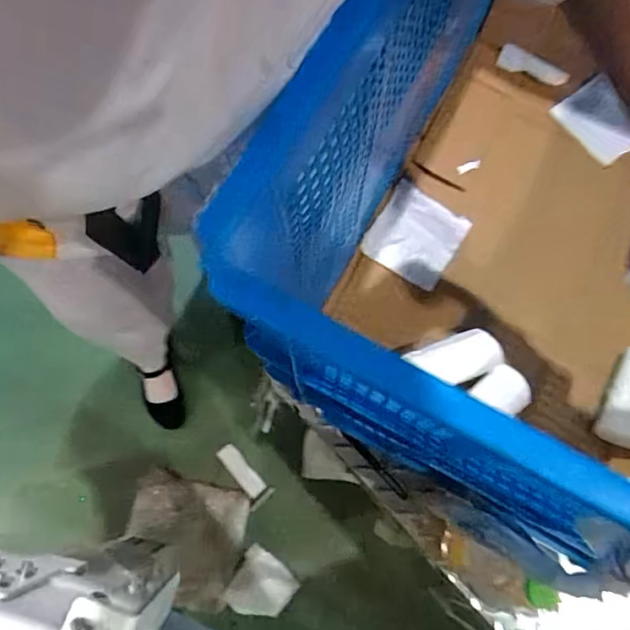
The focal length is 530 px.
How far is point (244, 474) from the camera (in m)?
1.18
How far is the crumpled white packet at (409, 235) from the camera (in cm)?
79.0
